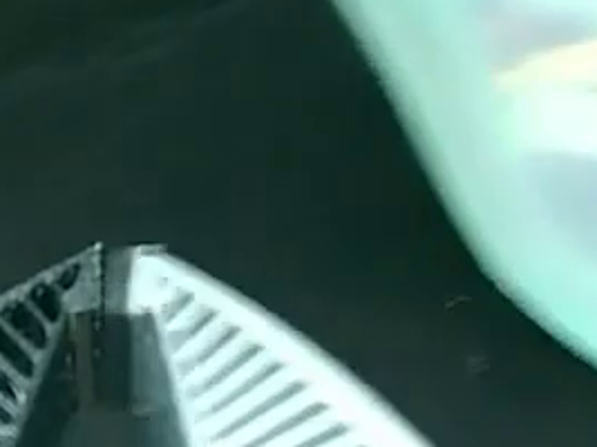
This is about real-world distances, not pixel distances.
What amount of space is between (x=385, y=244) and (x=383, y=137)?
0.03 metres

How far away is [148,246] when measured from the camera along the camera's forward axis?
0.30m

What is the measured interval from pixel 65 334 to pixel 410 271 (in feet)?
0.57

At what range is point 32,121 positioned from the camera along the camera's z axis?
305 millimetres

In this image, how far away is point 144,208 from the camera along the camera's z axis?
0.30 m

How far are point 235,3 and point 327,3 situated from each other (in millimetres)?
27

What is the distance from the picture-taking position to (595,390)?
279 mm

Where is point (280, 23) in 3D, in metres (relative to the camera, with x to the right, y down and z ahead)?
(-0.005, -0.059, 0.294)

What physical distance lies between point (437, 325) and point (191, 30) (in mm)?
111

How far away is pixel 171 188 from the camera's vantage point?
0.30 m

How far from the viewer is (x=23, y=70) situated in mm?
306

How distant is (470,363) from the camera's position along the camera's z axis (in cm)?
28.4

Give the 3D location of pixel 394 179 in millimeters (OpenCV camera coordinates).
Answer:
(27, -12, 288)

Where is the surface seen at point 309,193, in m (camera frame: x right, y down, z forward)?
(0.003, -0.009, 0.291)

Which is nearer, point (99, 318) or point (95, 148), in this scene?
point (99, 318)

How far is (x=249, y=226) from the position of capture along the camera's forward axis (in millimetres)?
293

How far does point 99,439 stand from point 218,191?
8.1cm

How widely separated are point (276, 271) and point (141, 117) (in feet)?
0.20

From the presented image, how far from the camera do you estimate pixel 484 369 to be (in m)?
0.28
